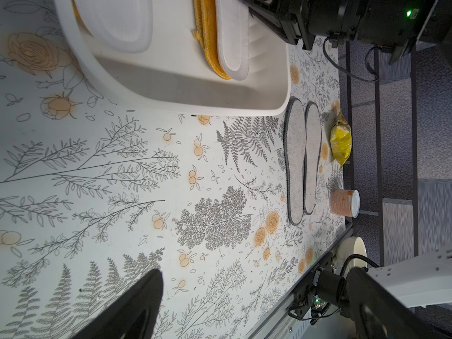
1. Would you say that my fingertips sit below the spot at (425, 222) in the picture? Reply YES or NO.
YES
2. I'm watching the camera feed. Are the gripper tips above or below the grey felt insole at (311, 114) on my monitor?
below
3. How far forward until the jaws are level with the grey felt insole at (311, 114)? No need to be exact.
0.41 metres
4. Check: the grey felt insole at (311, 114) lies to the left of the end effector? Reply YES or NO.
NO
